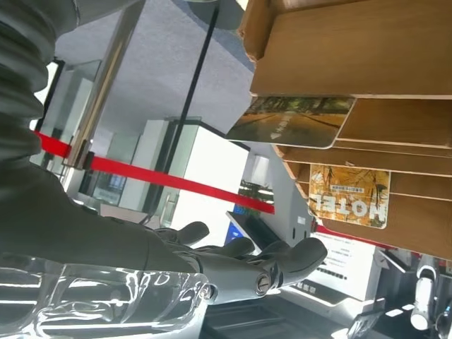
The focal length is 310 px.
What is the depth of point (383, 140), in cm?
13.9
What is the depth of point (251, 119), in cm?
13.9
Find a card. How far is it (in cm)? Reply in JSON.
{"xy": [349, 196], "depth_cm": 18.4}
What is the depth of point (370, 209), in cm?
17.7
